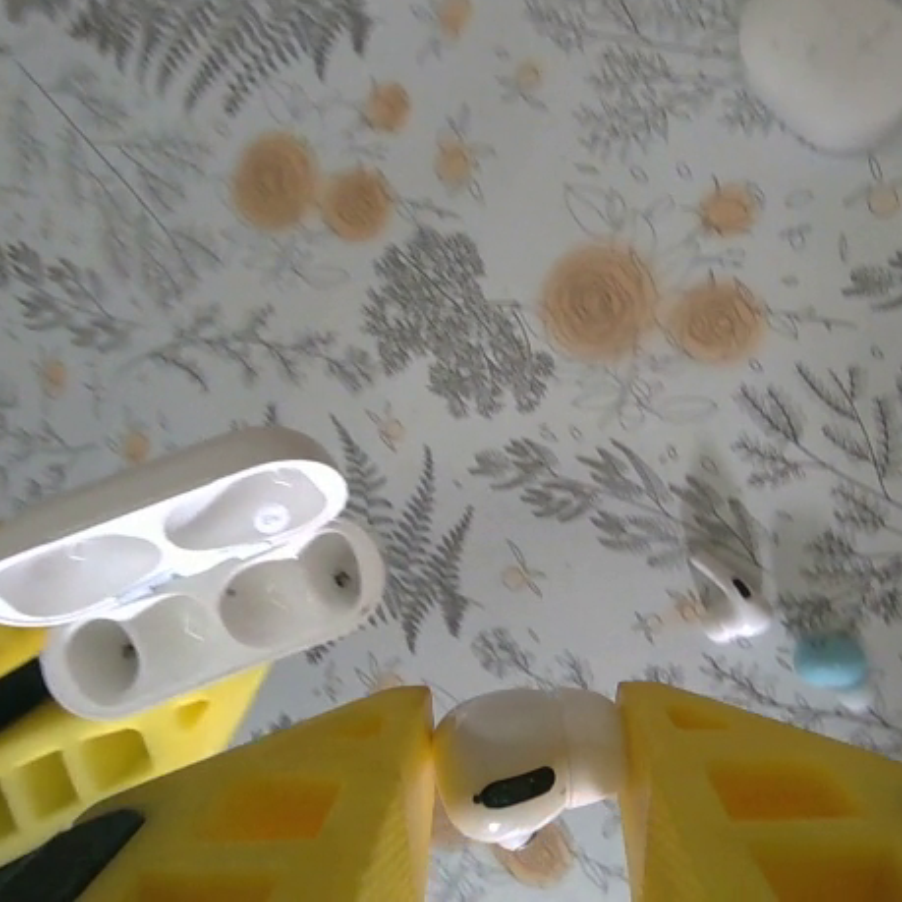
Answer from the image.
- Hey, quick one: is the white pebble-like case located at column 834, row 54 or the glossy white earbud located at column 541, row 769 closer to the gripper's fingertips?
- the glossy white earbud
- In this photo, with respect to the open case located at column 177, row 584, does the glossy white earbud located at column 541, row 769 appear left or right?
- right
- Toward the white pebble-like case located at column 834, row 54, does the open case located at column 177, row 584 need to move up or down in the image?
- up
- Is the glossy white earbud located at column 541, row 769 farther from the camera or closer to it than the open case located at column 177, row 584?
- closer
